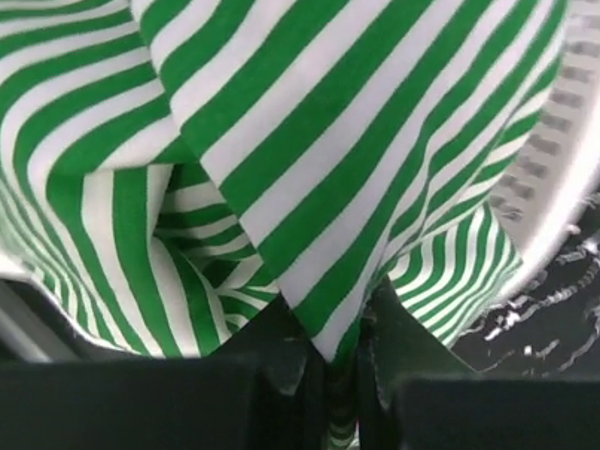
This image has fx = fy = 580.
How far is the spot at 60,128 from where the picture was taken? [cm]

12.3

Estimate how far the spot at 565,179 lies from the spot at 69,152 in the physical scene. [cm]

20.9

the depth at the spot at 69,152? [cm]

12.3

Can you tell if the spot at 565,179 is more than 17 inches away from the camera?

no

